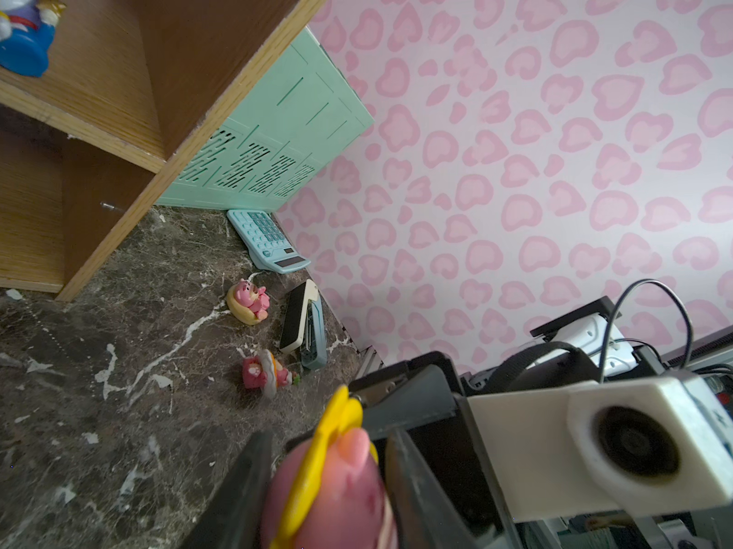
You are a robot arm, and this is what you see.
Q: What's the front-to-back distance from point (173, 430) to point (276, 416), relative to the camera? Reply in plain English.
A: How much farther point (276, 416) is than point (173, 430) from the camera: 11.7 cm.
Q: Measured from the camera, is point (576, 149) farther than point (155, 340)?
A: Yes.
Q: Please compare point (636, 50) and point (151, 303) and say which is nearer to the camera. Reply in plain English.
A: Between point (151, 303) and point (636, 50), the nearer to the camera turns out to be point (151, 303).
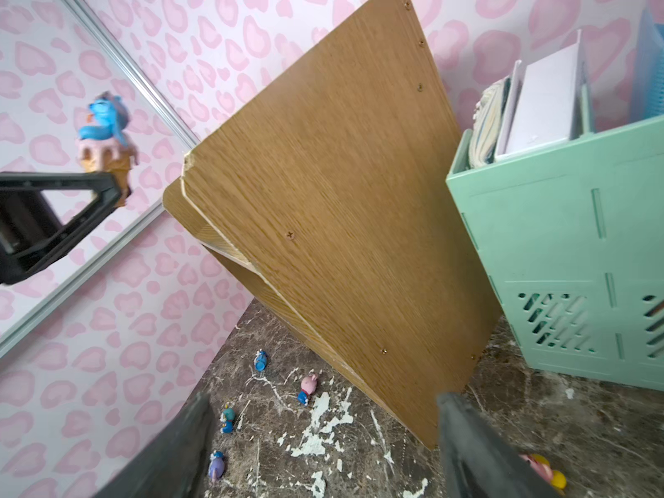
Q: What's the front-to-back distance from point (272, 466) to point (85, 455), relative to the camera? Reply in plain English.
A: How much farther point (85, 455) is than point (272, 466) from the camera: 17.1 cm.
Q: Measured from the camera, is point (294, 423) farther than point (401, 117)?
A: Yes.
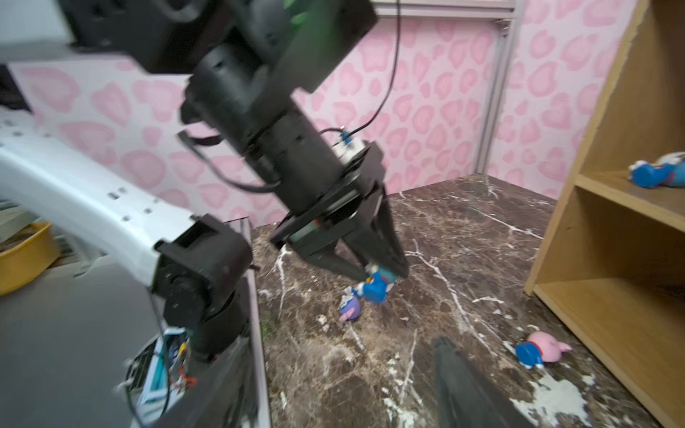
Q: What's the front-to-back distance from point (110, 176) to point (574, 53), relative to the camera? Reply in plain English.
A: How much farther point (574, 53) is than point (110, 176) from the camera: 30.0 cm.
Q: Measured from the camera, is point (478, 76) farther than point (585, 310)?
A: Yes.
